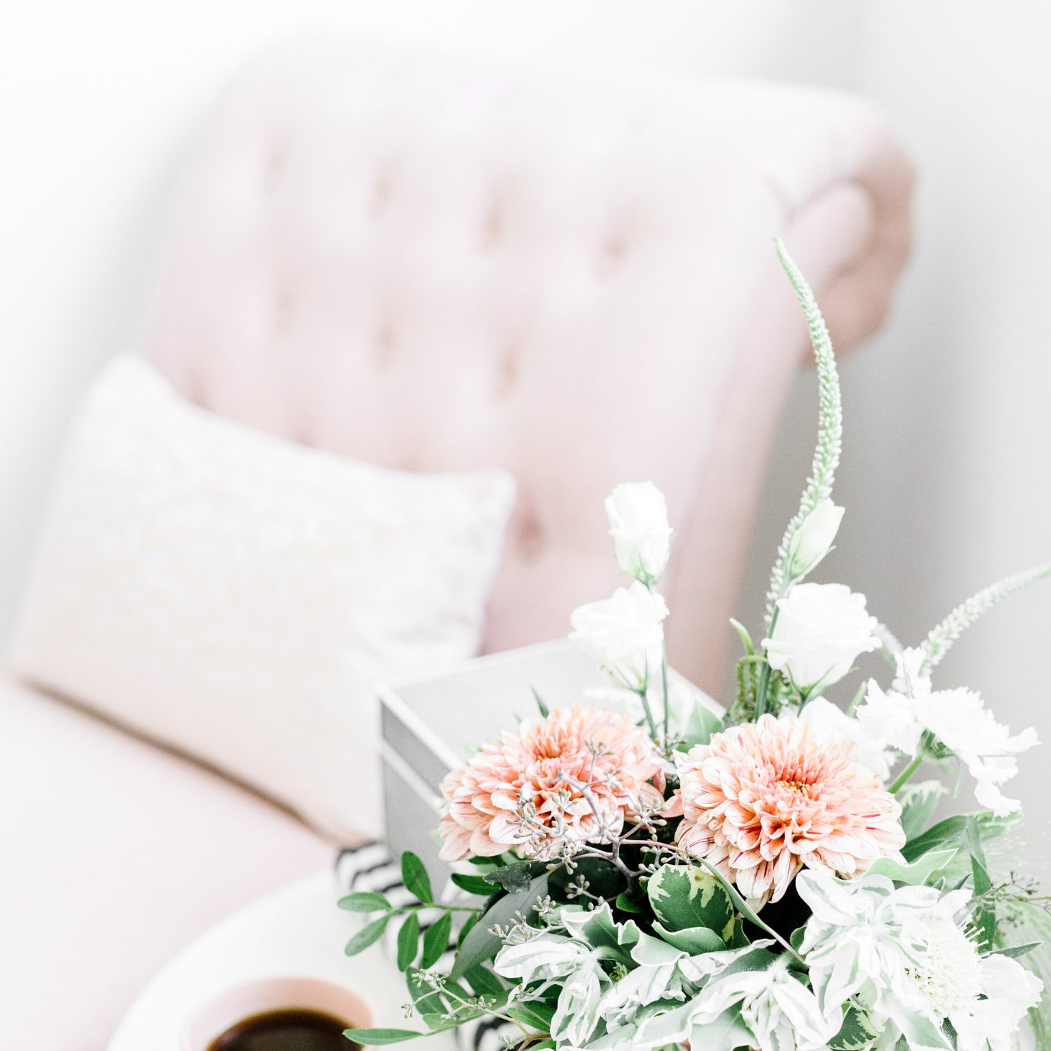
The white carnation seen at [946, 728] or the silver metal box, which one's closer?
the white carnation
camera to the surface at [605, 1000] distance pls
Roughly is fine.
around 0.8 m
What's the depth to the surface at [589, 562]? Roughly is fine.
around 1.5 m
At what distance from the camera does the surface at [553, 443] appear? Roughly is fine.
around 1.6 m
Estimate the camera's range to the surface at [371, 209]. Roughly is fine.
around 1.7 m
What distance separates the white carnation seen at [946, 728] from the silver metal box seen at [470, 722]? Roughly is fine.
around 0.4 m
